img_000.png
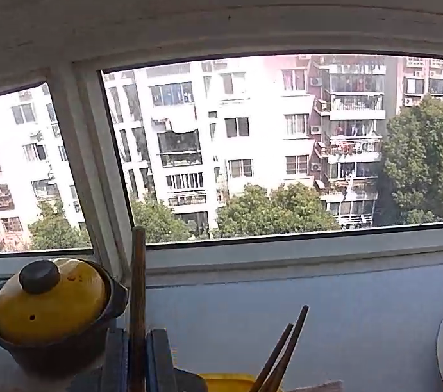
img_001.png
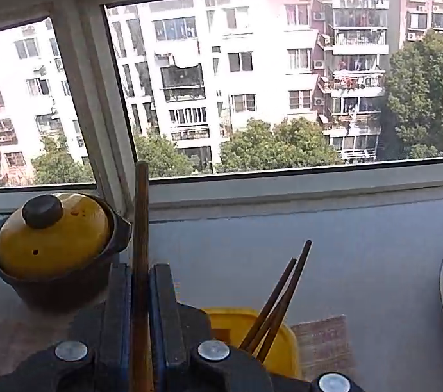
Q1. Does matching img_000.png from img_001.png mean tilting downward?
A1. No.

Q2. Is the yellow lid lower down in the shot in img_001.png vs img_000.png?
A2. No.

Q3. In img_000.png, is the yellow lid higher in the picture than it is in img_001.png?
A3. No.

